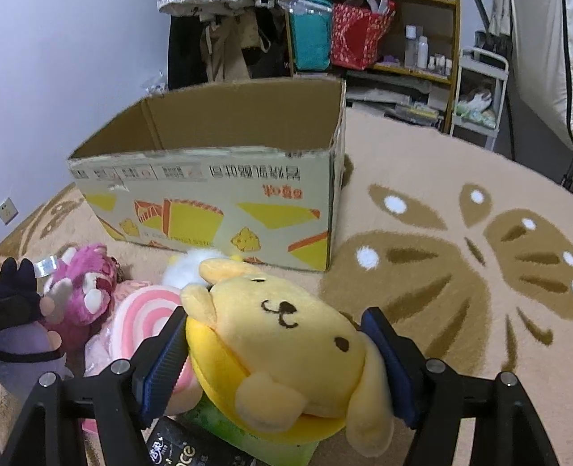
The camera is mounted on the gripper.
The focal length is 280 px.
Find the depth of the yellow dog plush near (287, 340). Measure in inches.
3.4 inches.
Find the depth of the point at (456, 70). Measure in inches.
28.6 inches.
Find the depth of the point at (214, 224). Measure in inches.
8.1 inches.
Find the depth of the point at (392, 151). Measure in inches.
14.4 inches.
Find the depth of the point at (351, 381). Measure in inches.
3.0 inches.
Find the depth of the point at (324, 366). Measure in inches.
3.1 inches.
